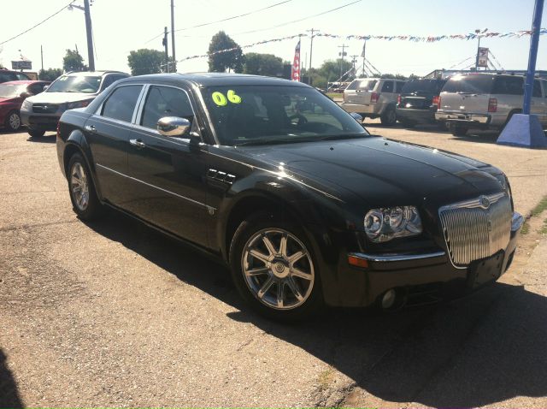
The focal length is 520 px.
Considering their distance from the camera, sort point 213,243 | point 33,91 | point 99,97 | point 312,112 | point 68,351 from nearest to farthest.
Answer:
point 68,351, point 213,243, point 312,112, point 99,97, point 33,91

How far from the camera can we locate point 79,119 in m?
5.68

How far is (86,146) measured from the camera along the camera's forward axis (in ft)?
17.8

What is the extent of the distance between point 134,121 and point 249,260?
204 centimetres

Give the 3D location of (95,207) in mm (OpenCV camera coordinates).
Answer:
(-1901, 32, 5566)

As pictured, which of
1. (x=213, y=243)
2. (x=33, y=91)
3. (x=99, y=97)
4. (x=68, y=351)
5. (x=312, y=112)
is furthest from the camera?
(x=33, y=91)

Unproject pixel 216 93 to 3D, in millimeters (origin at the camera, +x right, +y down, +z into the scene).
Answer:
(-458, -892, 4207)

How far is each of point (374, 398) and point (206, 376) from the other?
899mm

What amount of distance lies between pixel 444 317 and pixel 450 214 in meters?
0.89

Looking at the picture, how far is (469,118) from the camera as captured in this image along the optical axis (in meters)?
15.2

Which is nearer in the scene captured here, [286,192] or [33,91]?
[286,192]

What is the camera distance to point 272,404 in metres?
2.59

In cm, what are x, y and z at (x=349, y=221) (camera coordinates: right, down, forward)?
(43, 9, 292)

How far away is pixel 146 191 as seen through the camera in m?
4.48

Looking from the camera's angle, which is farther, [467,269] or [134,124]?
[134,124]

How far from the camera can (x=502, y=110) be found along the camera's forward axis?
15078 mm

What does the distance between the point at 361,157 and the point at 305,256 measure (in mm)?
872

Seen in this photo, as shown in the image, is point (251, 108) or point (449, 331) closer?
point (449, 331)

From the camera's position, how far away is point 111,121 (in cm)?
512

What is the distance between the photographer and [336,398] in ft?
8.70

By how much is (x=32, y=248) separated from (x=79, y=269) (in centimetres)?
81

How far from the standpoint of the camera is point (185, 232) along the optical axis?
13.5 feet

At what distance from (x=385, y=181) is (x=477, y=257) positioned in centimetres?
73
